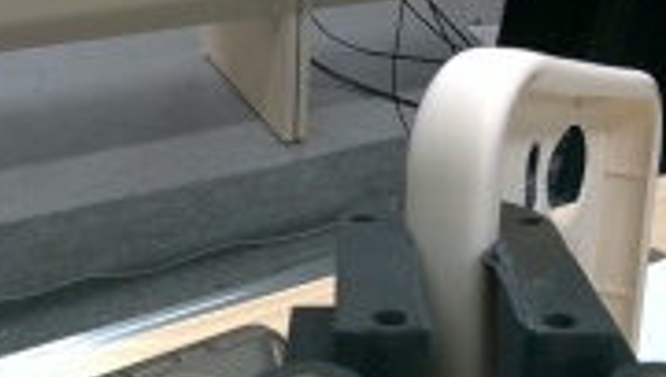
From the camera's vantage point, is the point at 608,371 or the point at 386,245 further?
the point at 386,245

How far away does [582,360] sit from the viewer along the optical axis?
7.5 centimetres

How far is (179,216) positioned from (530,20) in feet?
2.670

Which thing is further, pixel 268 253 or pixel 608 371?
pixel 268 253

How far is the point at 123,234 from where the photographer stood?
1.620 m

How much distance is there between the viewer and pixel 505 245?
0.094 m

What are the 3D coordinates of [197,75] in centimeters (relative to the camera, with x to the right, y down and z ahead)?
(-36.6, -30.7, 222.0)

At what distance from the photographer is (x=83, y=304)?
144.7 centimetres

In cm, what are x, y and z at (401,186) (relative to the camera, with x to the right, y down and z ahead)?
(15.7, -0.3, 181.3)

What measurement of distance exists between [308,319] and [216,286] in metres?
1.436

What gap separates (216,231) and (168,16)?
1.464ft

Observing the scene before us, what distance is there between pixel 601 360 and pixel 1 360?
1.401 meters

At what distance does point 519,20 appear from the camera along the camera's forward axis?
1.571 metres

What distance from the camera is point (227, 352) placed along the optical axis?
9.44 inches

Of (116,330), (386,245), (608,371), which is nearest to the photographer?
(608,371)

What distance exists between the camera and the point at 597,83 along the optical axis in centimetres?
14.8

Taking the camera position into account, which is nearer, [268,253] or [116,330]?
[116,330]

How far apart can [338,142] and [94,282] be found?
28.03 inches

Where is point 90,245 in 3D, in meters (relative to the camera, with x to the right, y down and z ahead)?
(-0.471, 0.113, 1.585)

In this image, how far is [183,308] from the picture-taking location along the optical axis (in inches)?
56.87

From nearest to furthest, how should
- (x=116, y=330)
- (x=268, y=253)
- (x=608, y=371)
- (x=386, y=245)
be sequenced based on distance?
1. (x=608, y=371)
2. (x=386, y=245)
3. (x=116, y=330)
4. (x=268, y=253)

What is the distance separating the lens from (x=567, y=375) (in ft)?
0.247

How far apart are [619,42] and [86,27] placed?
3.357 ft
